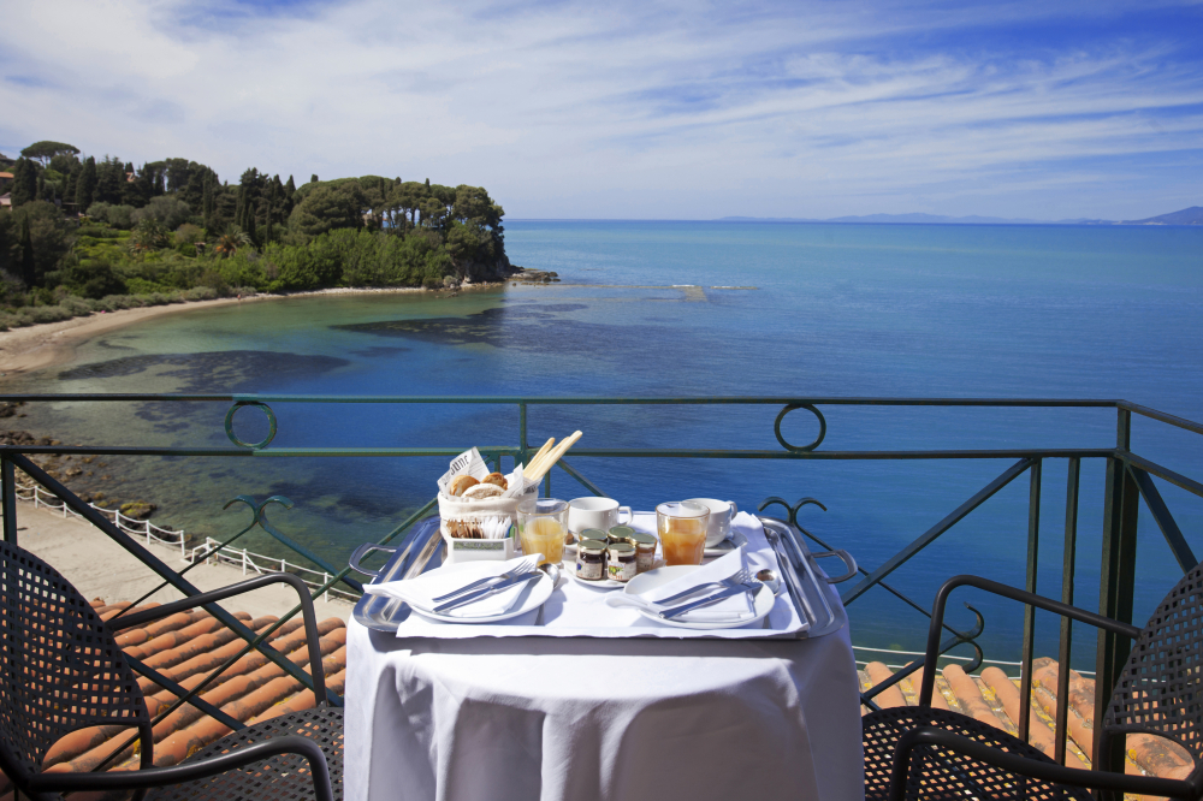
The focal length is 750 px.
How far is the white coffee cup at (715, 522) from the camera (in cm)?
147.9
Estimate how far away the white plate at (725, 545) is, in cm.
149.0
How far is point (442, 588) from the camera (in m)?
1.224
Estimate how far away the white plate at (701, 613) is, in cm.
122.6
